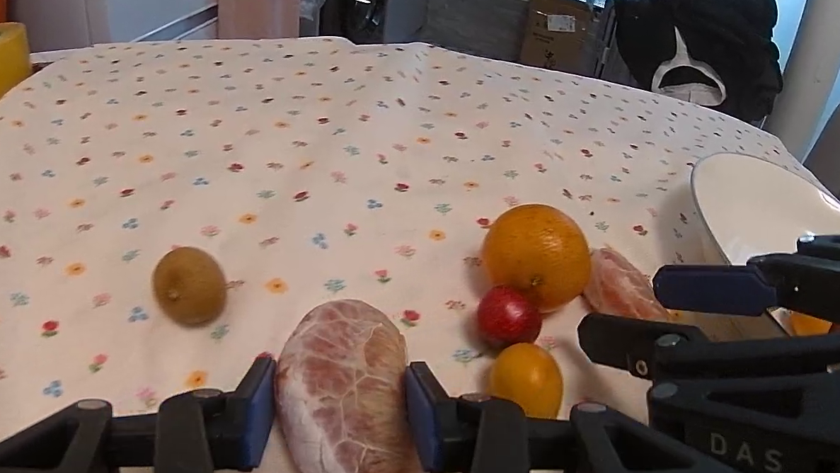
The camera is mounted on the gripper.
Knock the brown-green round fruit at (190,285) into the whole round orange at (535,250): which way does the whole round orange at (535,250) go on camera, left or right? Return JSON.
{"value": "right"}
Is it accurate to tell a viewer of this photo that the whole round orange at (535,250) sits on the left side of the brown-green round fruit at (190,285)? Return JSON.
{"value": "no"}
